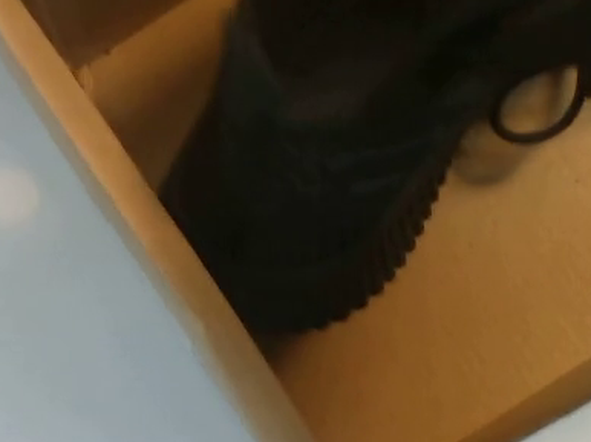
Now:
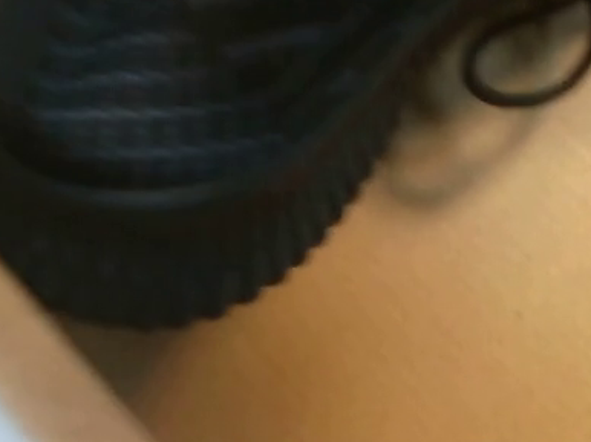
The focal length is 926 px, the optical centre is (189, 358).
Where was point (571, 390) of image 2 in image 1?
[563, 187]
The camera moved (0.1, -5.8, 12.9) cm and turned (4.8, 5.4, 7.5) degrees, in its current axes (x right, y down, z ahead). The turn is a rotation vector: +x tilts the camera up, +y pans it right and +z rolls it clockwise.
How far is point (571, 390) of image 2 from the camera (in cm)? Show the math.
Same point in image 1: (563, 187)
Lens distortion: small
Corrected for the turn = (563, 187) rotated by (-4.8, -5.4, -7.5) degrees = (442, 231)
Disparity in y = 231 - 390 = -159 px
Pixels from centre = 231 - 358 = -127 px
Depth = (focal length * move down - pixels from centre * move ahead) / disparity = (926 * (-5.8) - (-127) * 12.9) / (-159) = (-5370.8 - (-1638.3)) / (-159) = -3732.5 / (-159) = 23.5 cm
